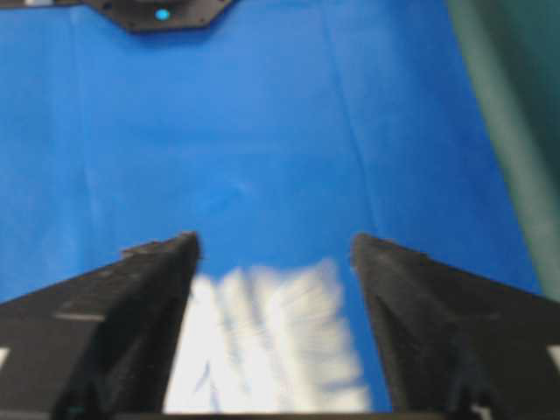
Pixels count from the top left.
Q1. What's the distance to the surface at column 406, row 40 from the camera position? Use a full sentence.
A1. The distance between the lens and the surface at column 406, row 40 is 61.6 centimetres.

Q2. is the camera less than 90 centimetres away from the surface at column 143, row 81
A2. yep

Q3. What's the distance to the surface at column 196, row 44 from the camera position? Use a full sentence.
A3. The depth of the surface at column 196, row 44 is 58.5 centimetres.

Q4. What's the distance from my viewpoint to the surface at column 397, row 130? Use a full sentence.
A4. The distance from the camera to the surface at column 397, row 130 comes out to 57.5 centimetres.

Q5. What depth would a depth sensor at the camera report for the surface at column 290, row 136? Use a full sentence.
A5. The z-distance from the camera to the surface at column 290, row 136 is 56.4 centimetres.

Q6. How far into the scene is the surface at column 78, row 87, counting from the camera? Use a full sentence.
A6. The depth of the surface at column 78, row 87 is 55.5 centimetres.

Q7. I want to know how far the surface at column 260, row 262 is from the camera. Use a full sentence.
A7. The surface at column 260, row 262 is at a depth of 51.5 centimetres.

